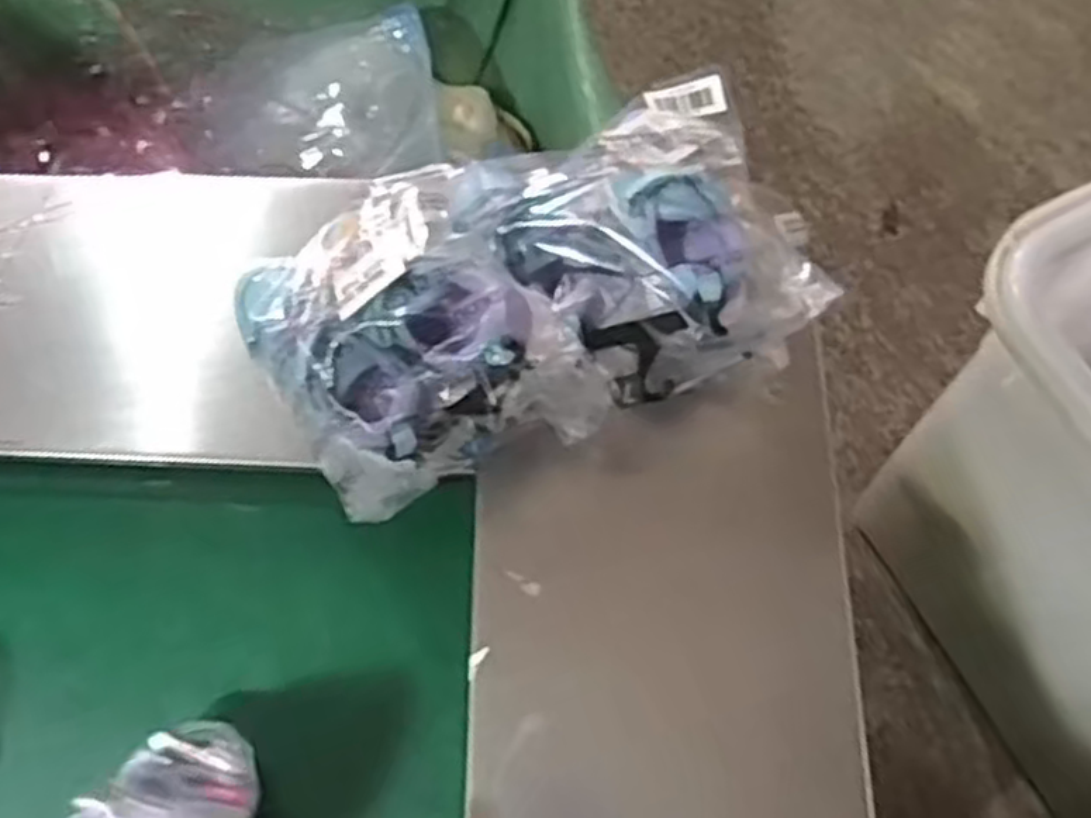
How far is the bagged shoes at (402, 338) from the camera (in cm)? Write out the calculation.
Opposite edges: (235, 298), (547, 167)
Actual span ≈ 21.1 cm
Span in the image = √((547 − 235)² + (298 − 167)²) = 338 px
Focal length ≈ 1010 px
Depth = focal length × actual span / span in the image = 1010 × 21.1 / 338 = 63.1 cm
